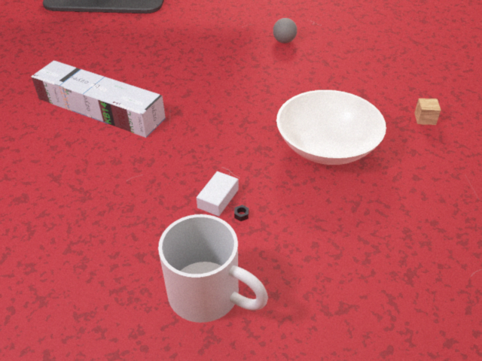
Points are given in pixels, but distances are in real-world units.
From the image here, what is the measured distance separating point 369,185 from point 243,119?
19.8cm

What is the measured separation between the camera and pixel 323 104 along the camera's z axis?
0.70 m

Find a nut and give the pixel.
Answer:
(239, 210)

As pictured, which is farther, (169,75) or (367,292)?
(169,75)

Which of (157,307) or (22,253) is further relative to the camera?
(22,253)

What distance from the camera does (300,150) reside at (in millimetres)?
611

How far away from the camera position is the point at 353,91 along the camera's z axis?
75.9cm

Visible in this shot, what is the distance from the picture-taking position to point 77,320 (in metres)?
0.50

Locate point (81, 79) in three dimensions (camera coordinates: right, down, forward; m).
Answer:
(-0.220, -0.140, 0.715)

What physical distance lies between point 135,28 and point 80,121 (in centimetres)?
26.0

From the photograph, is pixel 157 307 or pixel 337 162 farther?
pixel 337 162

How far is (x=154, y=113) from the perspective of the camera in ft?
2.25

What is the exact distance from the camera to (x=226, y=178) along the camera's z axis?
1.986ft

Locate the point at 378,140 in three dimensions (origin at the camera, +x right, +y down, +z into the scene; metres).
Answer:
(0.166, -0.049, 0.625)

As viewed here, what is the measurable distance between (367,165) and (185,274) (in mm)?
306

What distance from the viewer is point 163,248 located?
0.47 m

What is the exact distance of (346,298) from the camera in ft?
1.68

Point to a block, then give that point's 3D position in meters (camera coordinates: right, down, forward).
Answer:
[218,193], at (-0.026, 0.015, 0.588)

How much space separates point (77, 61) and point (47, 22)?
151 mm
